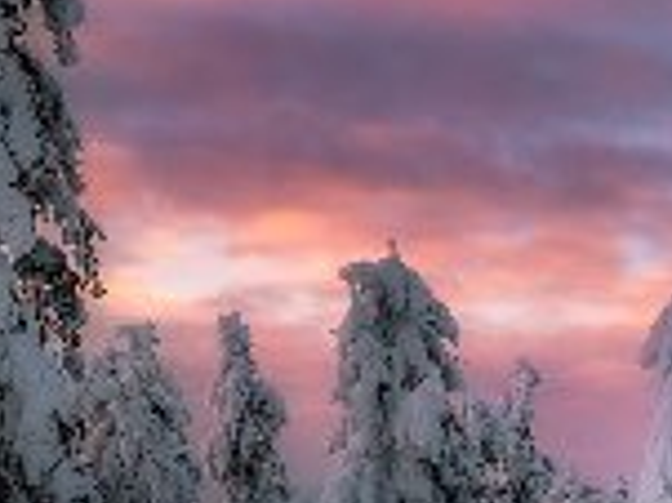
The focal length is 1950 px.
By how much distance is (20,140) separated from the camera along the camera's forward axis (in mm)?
18995

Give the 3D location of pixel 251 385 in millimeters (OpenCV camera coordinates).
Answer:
(-1625, 2558, 37485)

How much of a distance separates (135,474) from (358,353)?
69.9 ft

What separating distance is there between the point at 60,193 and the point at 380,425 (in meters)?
14.2

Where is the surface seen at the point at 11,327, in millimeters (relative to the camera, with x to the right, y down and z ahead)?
(-3083, 716, 18570)

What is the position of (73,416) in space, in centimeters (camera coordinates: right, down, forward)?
(-252, 158, 1878)

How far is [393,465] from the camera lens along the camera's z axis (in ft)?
108

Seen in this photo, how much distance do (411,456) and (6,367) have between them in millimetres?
15324

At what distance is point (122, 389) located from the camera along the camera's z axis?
176 ft

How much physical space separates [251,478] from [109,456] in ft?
56.4

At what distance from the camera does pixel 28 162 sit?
62.3 feet

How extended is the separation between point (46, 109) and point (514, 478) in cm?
4690

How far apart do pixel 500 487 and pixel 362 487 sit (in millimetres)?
30929

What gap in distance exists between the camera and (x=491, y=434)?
6135 cm

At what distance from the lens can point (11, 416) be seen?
18.6 meters

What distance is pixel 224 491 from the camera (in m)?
36.2

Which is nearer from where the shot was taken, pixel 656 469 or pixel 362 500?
pixel 656 469

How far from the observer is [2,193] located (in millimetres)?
18839

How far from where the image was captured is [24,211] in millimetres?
18792

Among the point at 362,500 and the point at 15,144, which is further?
the point at 362,500

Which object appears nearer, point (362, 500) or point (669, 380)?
point (669, 380)
